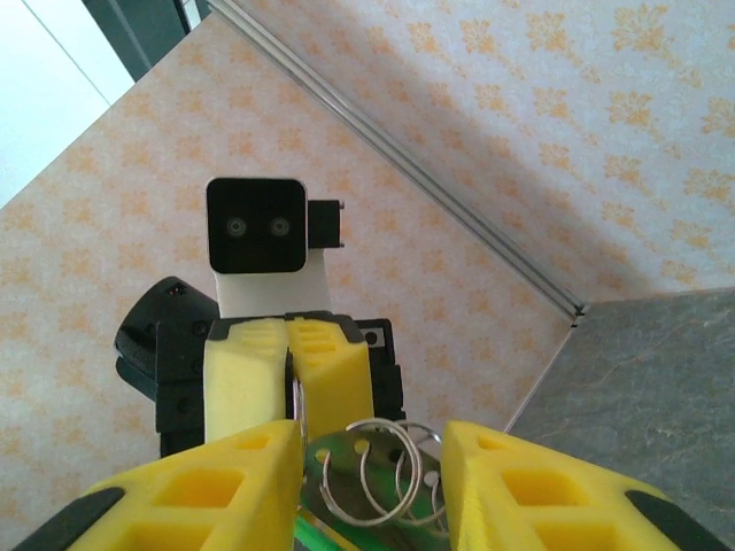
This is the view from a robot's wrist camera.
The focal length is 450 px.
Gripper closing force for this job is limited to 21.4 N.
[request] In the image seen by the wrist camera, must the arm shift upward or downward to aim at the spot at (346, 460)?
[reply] Down.
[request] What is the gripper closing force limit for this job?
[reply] 21.4 N
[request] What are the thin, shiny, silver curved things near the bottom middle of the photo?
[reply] They are metal wire rings or loops.
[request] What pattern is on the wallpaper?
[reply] It has a repeating orange floral pattern on a pale background.
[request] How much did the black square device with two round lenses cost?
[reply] Can't tell from the photo.
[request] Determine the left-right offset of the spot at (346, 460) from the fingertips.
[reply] 6 millimeters left.
